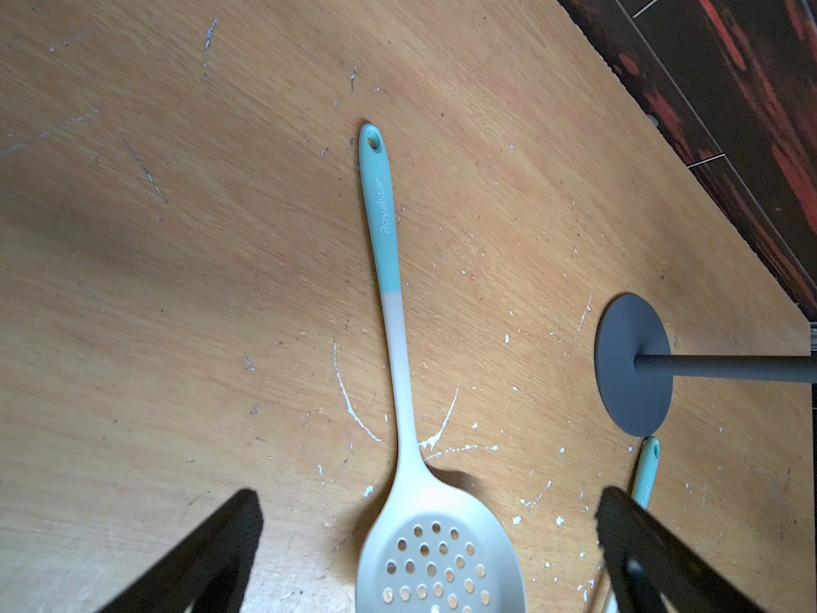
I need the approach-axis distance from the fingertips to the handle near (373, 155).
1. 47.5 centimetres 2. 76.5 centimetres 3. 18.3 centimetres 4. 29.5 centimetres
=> 3
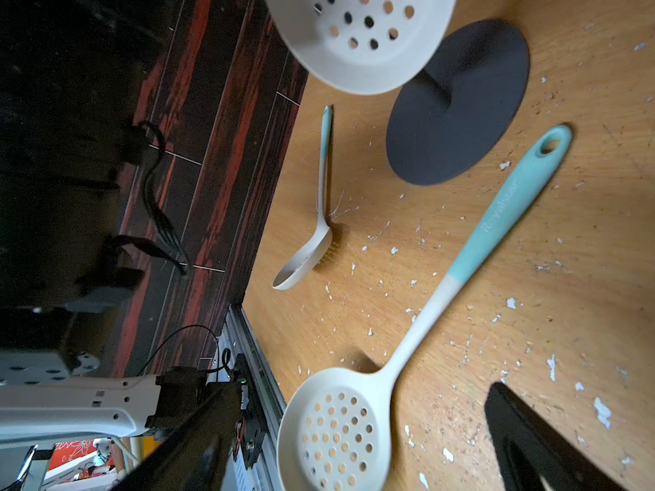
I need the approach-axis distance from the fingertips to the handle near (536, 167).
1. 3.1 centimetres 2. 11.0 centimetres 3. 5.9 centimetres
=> 2
